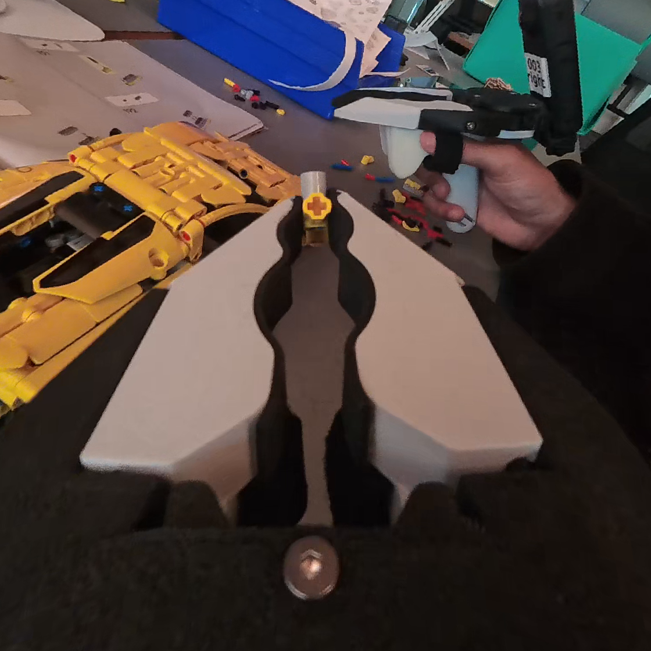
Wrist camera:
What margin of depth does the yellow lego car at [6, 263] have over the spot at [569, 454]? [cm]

10.8

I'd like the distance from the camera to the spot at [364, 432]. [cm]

8.1

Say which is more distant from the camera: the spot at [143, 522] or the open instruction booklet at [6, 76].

open instruction booklet at [6, 76]

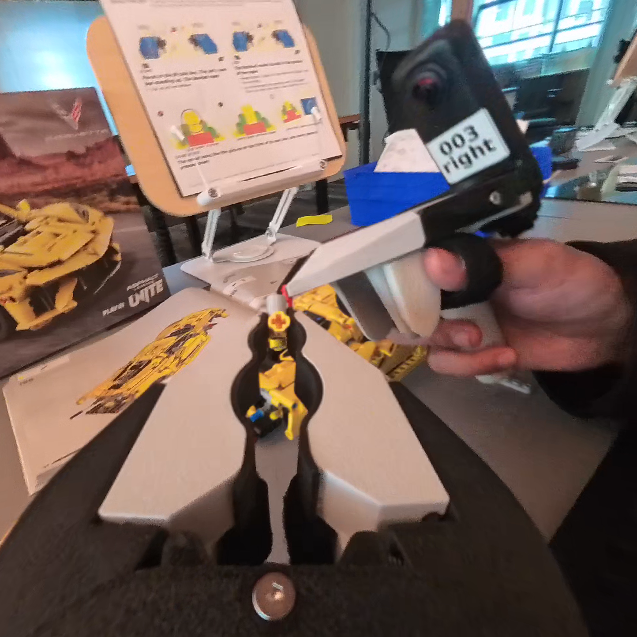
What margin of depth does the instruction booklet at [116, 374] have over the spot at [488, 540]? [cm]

29.0

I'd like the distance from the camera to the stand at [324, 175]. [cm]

59.5

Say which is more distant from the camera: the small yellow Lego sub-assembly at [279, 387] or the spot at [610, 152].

spot at [610, 152]

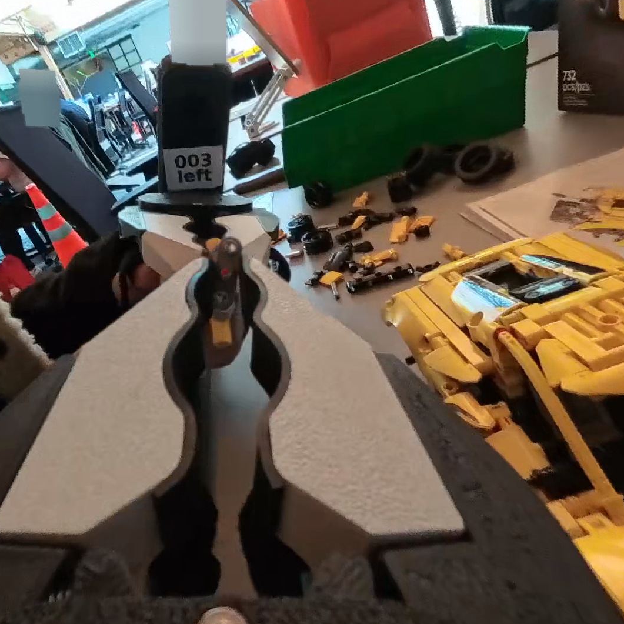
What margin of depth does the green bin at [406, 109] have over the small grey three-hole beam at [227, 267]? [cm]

44.2

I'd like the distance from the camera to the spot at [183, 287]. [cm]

11.3

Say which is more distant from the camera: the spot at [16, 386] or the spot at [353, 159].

spot at [353, 159]

